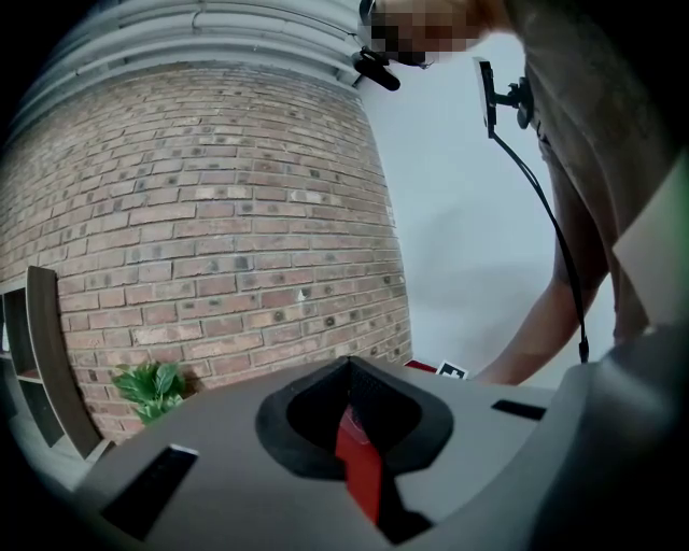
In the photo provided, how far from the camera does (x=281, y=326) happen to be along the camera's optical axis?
48.8 centimetres

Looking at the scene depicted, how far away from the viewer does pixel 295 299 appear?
521 mm

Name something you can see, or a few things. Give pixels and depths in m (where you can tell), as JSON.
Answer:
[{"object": "brick wall", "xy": [214, 215], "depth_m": 0.408}, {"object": "plant", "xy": [151, 389]}]

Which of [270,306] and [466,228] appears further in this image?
[466,228]

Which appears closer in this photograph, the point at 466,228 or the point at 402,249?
the point at 466,228

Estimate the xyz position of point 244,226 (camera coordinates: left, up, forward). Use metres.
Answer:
(0.310, 0.159, 0.456)

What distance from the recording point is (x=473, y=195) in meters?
0.505

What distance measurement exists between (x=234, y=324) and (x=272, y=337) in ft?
0.408

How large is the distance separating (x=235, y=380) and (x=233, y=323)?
18.1cm

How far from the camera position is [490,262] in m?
0.492

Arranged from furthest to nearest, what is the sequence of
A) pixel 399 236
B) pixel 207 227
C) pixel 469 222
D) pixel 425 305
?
pixel 399 236
pixel 425 305
pixel 469 222
pixel 207 227

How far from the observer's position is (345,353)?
591 millimetres

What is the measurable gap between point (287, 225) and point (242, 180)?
22.9 cm

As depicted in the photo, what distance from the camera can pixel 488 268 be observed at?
1.640ft

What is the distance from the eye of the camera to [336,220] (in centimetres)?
63.0

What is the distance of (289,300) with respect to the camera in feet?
1.669

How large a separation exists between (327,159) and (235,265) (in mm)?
592

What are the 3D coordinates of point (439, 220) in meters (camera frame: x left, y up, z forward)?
(-0.427, 0.251, 0.634)
